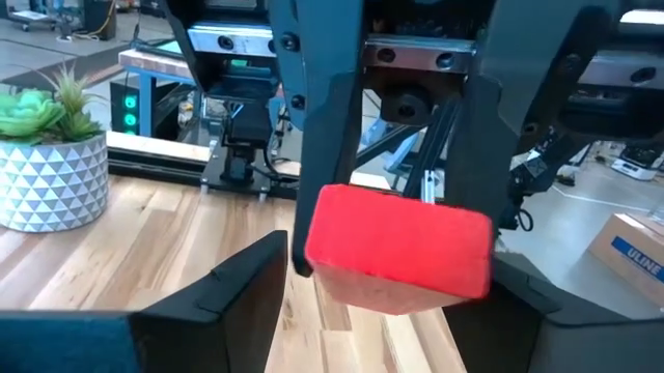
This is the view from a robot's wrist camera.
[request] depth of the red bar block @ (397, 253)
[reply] roughly 57 mm
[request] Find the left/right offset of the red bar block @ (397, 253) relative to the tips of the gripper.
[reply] right by 1 mm
